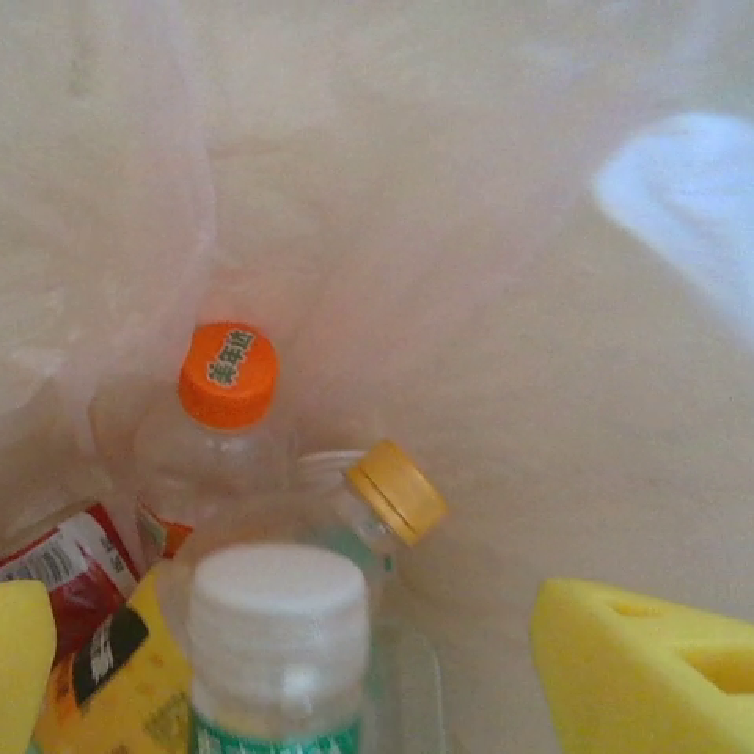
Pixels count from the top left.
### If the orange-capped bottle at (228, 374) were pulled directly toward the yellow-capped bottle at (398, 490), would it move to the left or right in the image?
right

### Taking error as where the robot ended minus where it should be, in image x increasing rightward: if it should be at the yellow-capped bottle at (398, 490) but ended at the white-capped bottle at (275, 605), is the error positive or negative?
negative

